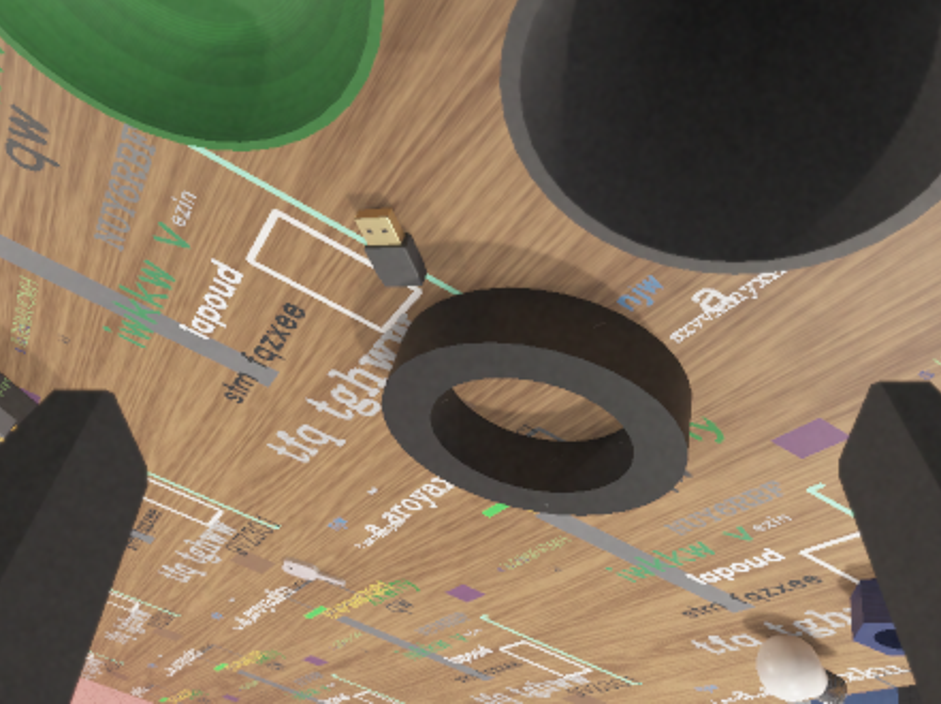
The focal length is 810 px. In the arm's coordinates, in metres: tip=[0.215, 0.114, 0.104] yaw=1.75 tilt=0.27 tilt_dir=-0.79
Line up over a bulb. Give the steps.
Bulb: at (796, 670)
Where the gripper would land: (569, 139)
Offset right in the image ≈ 0.133 m
Offset up in the image ≈ -0.352 m
Image right, in the arm's axes = (cos(yaw), sin(yaw)) = (cos(1.75), sin(1.75)) = (-0.178, 0.984)
Image up, in the arm's axes = (-sin(yaw), cos(yaw)) = (-0.984, -0.178)
Move = offset right × image right + offset up × image up = 0.133 × (-0.178, 0.984) + (-0.352) × (-0.984, -0.178) = (0.323, 0.194) m
New position = tip + move = (0.215, 0.114) + (0.323, 0.194) = (0.538, 0.308) m
Length of the move = √(0.323² + 0.194²) = 0.377 m
Already lined up (within 0.02 m)? 0.377 ≥ 0.02, so no
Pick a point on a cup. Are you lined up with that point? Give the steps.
Cup: at (756, 69)
Where the gripper would land: (569, 139)
Offset right in the image ≈ 0.031 m
Offset up in the image ≈ -0.006 m, after correcting for the viewing angle (in raw pixels, the point is above the landing spot)
Image right, in the arm's axes = (cos(yaw), sin(yaw)) = (cos(1.75), sin(1.75)) = (-0.178, 0.984)
Image up, in the arm's axes = (-sin(yaw), cos(yaw)) = (-0.984, -0.178)
Move = offset right × image right + offset up × image up = 0.031 × (-0.178, 0.984) + (-0.006) × (-0.984, -0.178) = (0.000, 0.032) m
New position = tip + move = (0.215, 0.114) + (0.000, 0.032) = (0.215, 0.146) m
Length of the move = √(0.000² + 0.032²) = 0.032 m
Lined up (within 0.02 m)? 0.032 ≥ 0.02, so no
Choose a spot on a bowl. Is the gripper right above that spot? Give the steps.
Bowl: at (182, 1)
Where the gripper would land: (569, 139)
Offset right in the image ≈ -0.110 m
Offset up in the image ≈ -0.023 m, after correcting for the viewing angle (in raw pixels, the point is above the landing spot)
Image right, in the arm's axes = (cos(yaw), sin(yaw)) = (cos(1.75), sin(1.75)) = (-0.178, 0.984)
Image up, in the arm's axes = (-sin(yaw), cos(yaw)) = (-0.984, -0.178)
Move = offset right × image right + offset up × image up = -0.110 × (-0.178, 0.984) + (-0.023) × (-0.984, -0.178) = (0.042, -0.104) m
New position = tip + move = (0.215, 0.114) + (0.042, -0.104) = (0.257, 0.010) m
Length of the move = √(0.042² + (-0.104)²) = 0.112 m
Lined up (within 0.02 m)? 0.112 ≥ 0.02, so no
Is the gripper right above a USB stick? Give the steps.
USB stick: at (391, 248)
Where the gripper would land: (569, 139)
Offset right in the image ≈ -0.061 m
Offset up in the image ≈ -0.101 m
Image right, in the arm's axes = (cos(yaw), sin(yaw)) = (cos(1.75), sin(1.75)) = (-0.178, 0.984)
Image up, in the arm's axes = (-sin(yaw), cos(yaw)) = (-0.984, -0.178)
Move = offset right × image right + offset up × image up = -0.061 × (-0.178, 0.984) + (-0.101) × (-0.984, -0.178) = (0.110, -0.042) m
New position = tip + move = (0.215, 0.114) + (0.110, -0.042) = (0.325, 0.072) m
Length of the move = √(0.110² + (-0.042)²) = 0.118 m
Lined up (within 0.02 m)? 0.118 ≥ 0.02, so no
